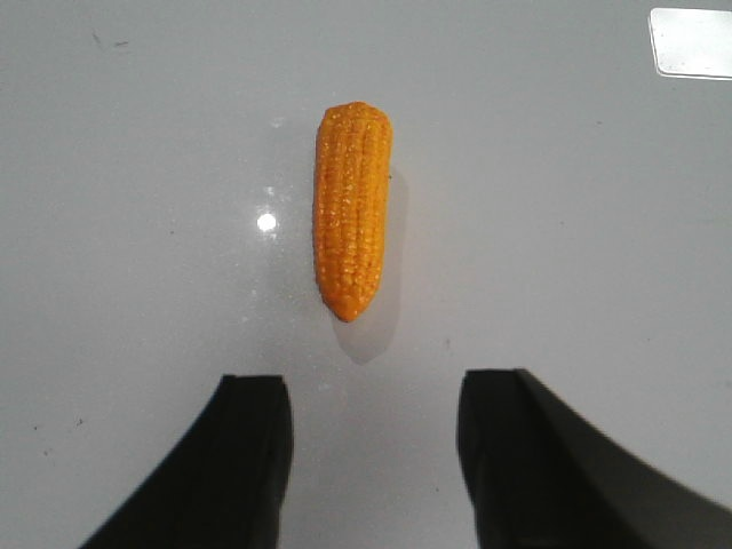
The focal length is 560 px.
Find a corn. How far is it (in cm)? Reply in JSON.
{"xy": [355, 132], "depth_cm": 32.9}
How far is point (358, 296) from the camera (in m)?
0.302
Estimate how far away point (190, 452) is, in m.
0.084
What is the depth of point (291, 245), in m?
0.346
